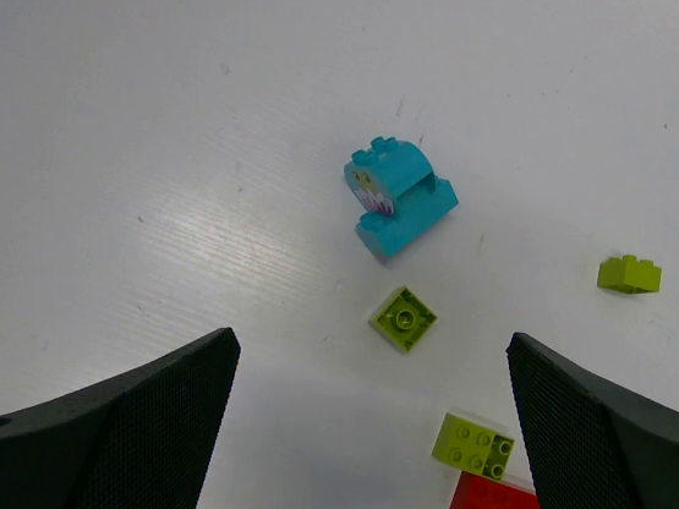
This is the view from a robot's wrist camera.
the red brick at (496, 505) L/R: Right.
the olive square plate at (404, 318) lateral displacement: 14 mm to the right.
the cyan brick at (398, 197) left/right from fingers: 9 mm to the right.
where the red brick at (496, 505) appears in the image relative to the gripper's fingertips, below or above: Below.
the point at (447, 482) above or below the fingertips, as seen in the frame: Below.
